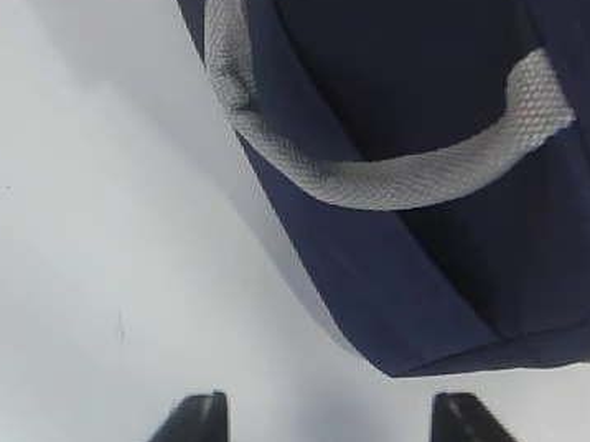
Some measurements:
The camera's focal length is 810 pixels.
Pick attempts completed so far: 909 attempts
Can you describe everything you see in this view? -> A dark navy fabric item, possibly a bag, with a curved grey woven strap lies on a plain white surface. Two dark, blurry gripper tips show at the bottom edge of the picture.
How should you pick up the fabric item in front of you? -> Close the gripper around the middle of the loose strap and lift slowly.
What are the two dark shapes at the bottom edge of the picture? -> They look like the tips of your own gripper's fingers.
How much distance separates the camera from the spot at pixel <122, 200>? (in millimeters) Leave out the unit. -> 384
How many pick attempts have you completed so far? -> 909 attempts
